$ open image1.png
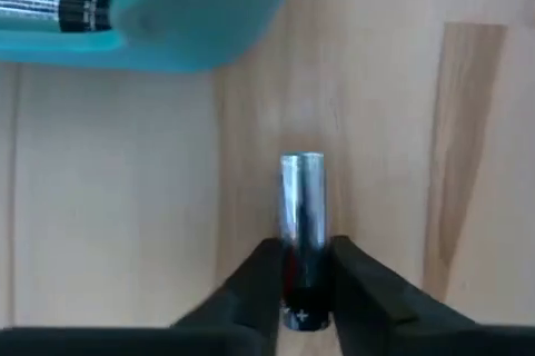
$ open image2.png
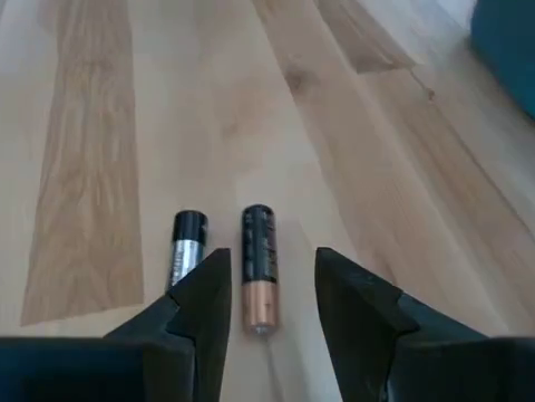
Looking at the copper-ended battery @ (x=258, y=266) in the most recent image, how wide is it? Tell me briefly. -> The copper-ended battery @ (x=258, y=266) in the most recent image has a width of 0.5 in.
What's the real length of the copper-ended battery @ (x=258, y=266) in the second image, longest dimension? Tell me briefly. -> Physically, the copper-ended battery @ (x=258, y=266) in the second image is about 2.0 in in length.
